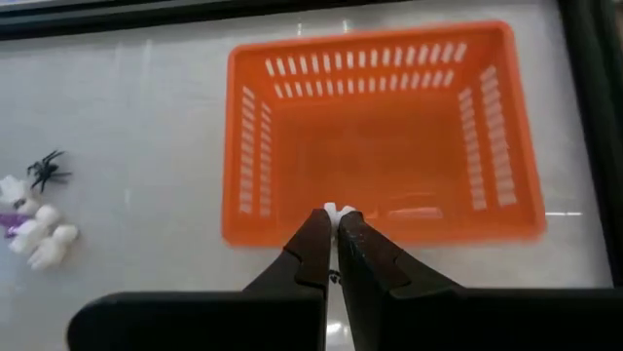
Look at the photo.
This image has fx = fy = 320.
Between pixel (x=166, y=28) and pixel (x=358, y=218), which is nearer the lens? Return JSON.
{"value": "pixel (x=358, y=218)"}
Which is at a greater distance from the camera, pixel (x=19, y=148) or pixel (x=452, y=160)? Return JSON.
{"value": "pixel (x=19, y=148)"}
Pixel (x=213, y=287) is how far from pixel (x=502, y=249) (cm)? Return JSON.
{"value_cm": 18.6}
Depth of pixel (x=213, y=287) from the viewer (cm)? Return JSON.
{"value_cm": 21.0}
Is pixel (x=19, y=95) less than 40 centimeters out from the lens? Return JSON.
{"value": true}
